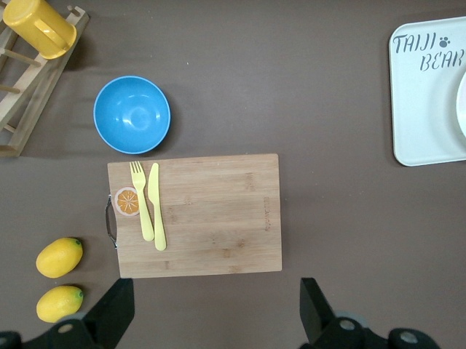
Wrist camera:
Viewed through the wrist-mounted camera, the yellow plastic utensil at 138,176 is displaced vertically from the gripper's boresight by 32 mm up.
Compared with the jaws, the orange at 127,203 is off to the left.
The fingertips would draw even with the orange at 127,203 after a forward move of 382 mm.
The lateral move that lines the hand up with the yellow plastic utensil at 138,176 is 175 mm left.
From the end effector fingertips to the wooden cutting board at 220,200 it is 386 mm.
In the pointing direction, the distance still to close between the jaws and the yellow plastic utensil at 138,176 is 379 mm.
